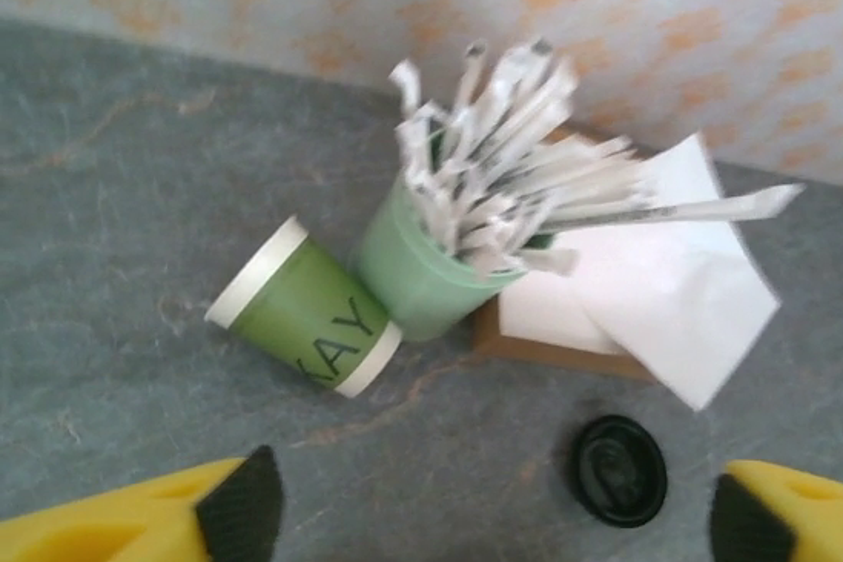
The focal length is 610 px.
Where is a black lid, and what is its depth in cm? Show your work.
Pixel: (619, 466)
Edge pixels: (618, 416), (618, 525)
Apparent span = 525 - 416 = 109 px
True span ≈ 8.6 cm
Depth = focal length · true span / apparent span = 610 · 8.6 / 109 = 48.1 cm
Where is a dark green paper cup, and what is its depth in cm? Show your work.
Pixel: (292, 301)
Edge pixels: (246, 264), (374, 378)
Apparent span = √((374 - 246)² + (378 - 264)²) = 171 px
True span ≈ 11.1 cm
Depth = focal length · true span / apparent span = 610 · 11.1 / 171 = 39.6 cm
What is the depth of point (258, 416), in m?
0.419
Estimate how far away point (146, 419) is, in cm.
39.0
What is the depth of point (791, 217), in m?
0.751
